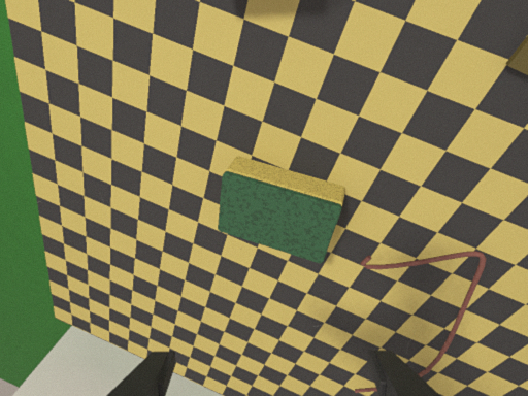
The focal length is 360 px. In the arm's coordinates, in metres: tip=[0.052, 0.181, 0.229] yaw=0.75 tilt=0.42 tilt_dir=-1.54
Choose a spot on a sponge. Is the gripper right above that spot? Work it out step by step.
Sponge: pixel (279, 208)
Going straight down, the gripper lands at: (337, 138)
Error right in the image ≈ -0.037 m
Error up in the image ≈ -0.050 m
Image right, in the arm's axes = (cos(yaw), sin(yaw)) = (cos(0.75), sin(0.75)) = (0.732, 0.682)
Image up, in the arm's axes = (-sin(yaw), cos(yaw)) = (-0.682, 0.732)
Move = error right × image right + error up × image up = -0.037 × (0.732, 0.682) + (-0.050) × (-0.682, 0.732) = (0.007, -0.062) m
Goal = tip + move = (0.052, 0.181) + (0.007, -0.062) = (0.059, 0.119) m
Distance to move = √(0.007² + (-0.062)²) = 0.062 m
Lined up (within 0.02 m)? 0.062 ≥ 0.02, so no
